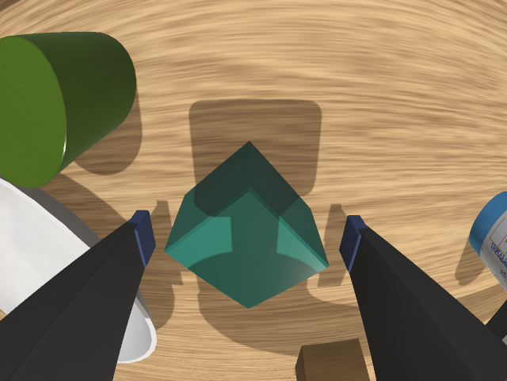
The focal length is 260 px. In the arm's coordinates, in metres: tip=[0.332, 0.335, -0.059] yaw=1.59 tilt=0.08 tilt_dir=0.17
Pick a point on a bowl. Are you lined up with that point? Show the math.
Bowl: at (49, 253)
Spot straight below the gripper: (248, 201)
Offset right in the image: about -0.132 m
Offset up in the image: about -0.043 m
Image right, in the arm's axes = (cos(yaw), sin(yaw)) = (cos(1.59), sin(1.59)) = (-0.019, 1.000)
Image up, in the arm's axes = (-sin(yaw), cos(yaw)) = (-1.000, -0.019)
Move = offset right * image right + offset up * image up = -0.132 * (-0.019, 1.000) + (-0.043) * (-1.000, -0.019) = (0.046, -0.131) m
New position = tip + move = (0.332, 0.335) + (0.046, -0.131) = (0.378, 0.204) m
Distance to move = sqrt(0.046^2 + (-0.131)^2) = 0.139 m
Lined up (within 0.02 m)? 0.139 >= 0.02, so no
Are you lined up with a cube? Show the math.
Cube: at (332, 362)
Spot straight below the gripper: (248, 201)
Offset right in the image: about 0.072 m
Offset up in the image: about -0.146 m
Image right, in the arm's axes = (cos(yaw), sin(yaw)) = (cos(1.59), sin(1.59)) = (-0.019, 1.000)
Image up, in the arm's axes = (-sin(yaw), cos(yaw)) = (-1.000, -0.019)
Move = offset right * image right + offset up * image up = 0.072 * (-0.019, 1.000) + (-0.146) * (-1.000, -0.019) = (0.145, 0.075) m
New position = tip + move = (0.332, 0.335) + (0.145, 0.075) = (0.477, 0.410) m
Distance to move = sqrt(0.145^2 + 0.075^2) = 0.163 m
Lined up (within 0.02 m)? 0.163 >= 0.02, so no
